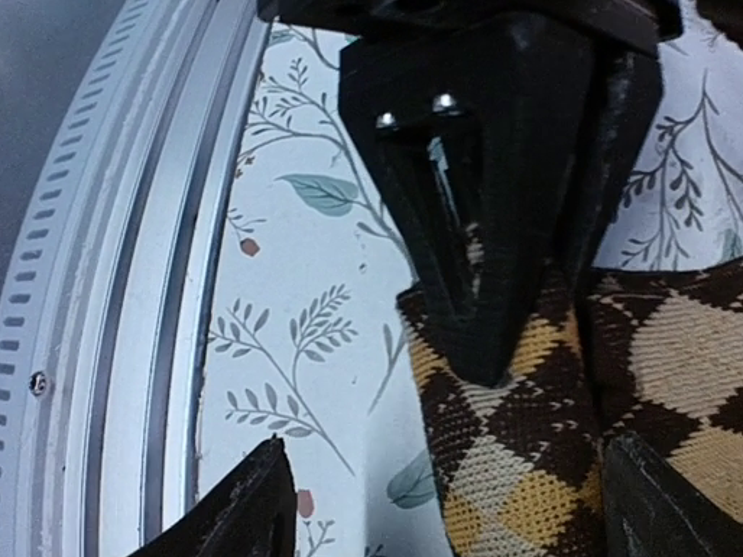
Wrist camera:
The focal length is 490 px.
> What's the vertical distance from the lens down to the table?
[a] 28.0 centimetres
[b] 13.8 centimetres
[b] 13.8 centimetres
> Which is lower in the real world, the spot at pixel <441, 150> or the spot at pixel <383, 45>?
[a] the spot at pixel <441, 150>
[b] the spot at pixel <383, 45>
[a] the spot at pixel <441, 150>
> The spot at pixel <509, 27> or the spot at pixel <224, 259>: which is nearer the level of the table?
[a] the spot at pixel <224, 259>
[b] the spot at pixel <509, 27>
[a] the spot at pixel <224, 259>
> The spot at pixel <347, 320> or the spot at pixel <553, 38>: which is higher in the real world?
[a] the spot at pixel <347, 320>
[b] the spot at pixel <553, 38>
[b] the spot at pixel <553, 38>
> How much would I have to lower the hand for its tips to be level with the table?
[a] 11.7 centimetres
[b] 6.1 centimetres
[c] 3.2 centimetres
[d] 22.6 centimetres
[c] 3.2 centimetres
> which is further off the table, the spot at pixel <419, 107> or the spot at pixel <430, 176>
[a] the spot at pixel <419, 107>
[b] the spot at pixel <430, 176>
[a] the spot at pixel <419, 107>
